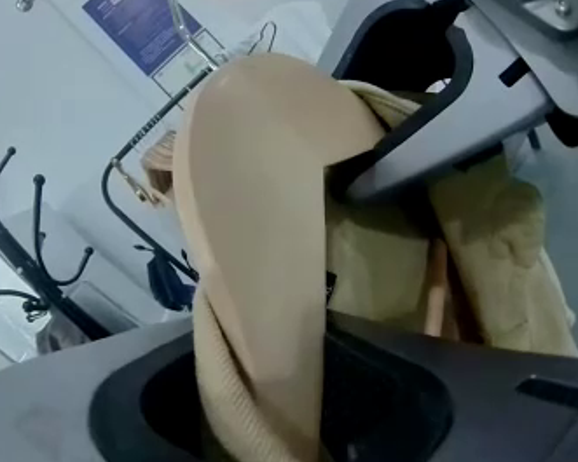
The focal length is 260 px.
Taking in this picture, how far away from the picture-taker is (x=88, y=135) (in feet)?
2.755

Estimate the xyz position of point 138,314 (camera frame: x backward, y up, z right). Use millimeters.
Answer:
(-925, -343, -566)

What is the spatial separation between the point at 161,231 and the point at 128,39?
81.2 cm

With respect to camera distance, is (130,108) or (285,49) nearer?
(285,49)

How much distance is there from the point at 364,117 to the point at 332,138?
0.026 m

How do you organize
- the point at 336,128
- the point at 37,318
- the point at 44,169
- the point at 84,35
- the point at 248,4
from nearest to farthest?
1. the point at 336,128
2. the point at 37,318
3. the point at 84,35
4. the point at 44,169
5. the point at 248,4

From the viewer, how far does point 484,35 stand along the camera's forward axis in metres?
0.070

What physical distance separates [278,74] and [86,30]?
1.236 m

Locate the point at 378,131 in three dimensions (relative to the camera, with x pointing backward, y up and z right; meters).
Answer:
(-0.115, 0.045, 0.043)

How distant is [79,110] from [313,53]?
95.6 cm

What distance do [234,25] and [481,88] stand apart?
43.44 inches

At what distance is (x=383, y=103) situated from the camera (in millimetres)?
113

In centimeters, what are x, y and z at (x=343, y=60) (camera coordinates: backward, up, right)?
(-11.1, 8.2, 2.8)

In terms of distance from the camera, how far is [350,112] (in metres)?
0.112

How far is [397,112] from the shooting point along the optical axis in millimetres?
110

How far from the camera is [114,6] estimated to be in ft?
2.212

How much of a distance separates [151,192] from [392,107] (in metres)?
0.973

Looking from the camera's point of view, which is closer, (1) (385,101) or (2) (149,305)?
(1) (385,101)

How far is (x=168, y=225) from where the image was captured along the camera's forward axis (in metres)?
1.041

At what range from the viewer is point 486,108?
0.244ft

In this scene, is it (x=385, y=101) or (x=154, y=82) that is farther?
(x=154, y=82)

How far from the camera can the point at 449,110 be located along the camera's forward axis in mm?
83

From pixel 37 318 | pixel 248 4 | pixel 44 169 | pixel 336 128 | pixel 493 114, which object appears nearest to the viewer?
pixel 493 114
